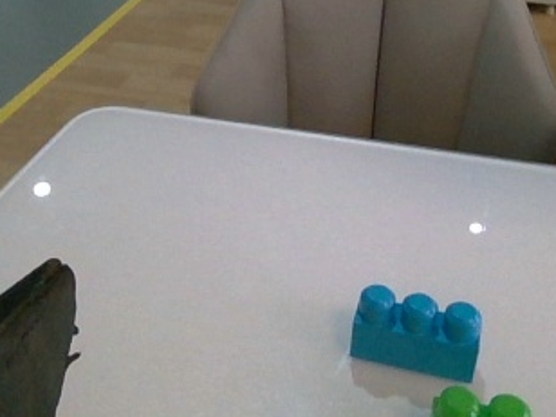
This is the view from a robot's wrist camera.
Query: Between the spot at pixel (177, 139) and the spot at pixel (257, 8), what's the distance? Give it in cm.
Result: roughly 19.9 cm
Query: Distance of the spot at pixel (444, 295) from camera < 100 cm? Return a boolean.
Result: True
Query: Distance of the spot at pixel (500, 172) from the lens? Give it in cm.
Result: Maybe 80.5 cm.
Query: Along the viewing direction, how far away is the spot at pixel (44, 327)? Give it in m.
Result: Around 0.091 m.
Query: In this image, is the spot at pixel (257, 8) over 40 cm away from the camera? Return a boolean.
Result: True
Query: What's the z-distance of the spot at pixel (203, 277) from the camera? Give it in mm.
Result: About 660 mm.
